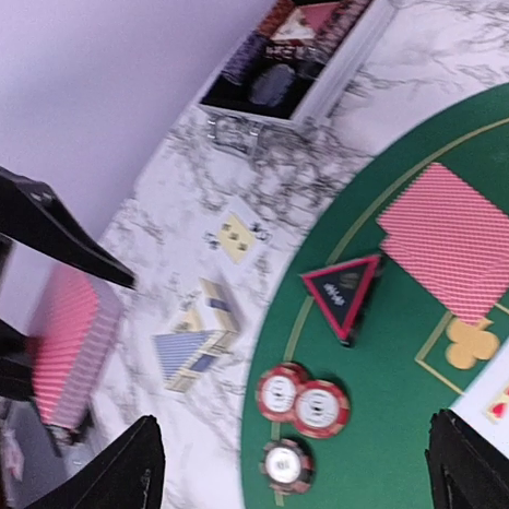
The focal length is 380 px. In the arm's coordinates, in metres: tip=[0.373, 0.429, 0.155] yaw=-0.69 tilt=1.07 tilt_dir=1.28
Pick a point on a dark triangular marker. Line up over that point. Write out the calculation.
Dark triangular marker: at (340, 287)
Spot straight below the gripper: (434, 425)
Gap right in the picture: about -0.052 m
Gap up in the picture: about 0.098 m
Picture right, in the arm's axes = (cos(yaw), sin(yaw)) = (cos(-0.69), sin(-0.69)) = (0.771, -0.637)
Picture up, in the arm's axes = (-sin(yaw), cos(yaw)) = (0.637, 0.771)
Move = gap right * picture right + gap up * picture up = -0.052 * (0.771, -0.637) + 0.098 * (0.637, 0.771) = (0.022, 0.109) m
New position = tip + move = (0.373, 0.429) + (0.022, 0.109) = (0.395, 0.538) m
Distance to move = sqrt(0.022^2 + 0.109^2) = 0.111 m
Lined up before the move (within 0.02 m)? 0.111 >= 0.02, so no
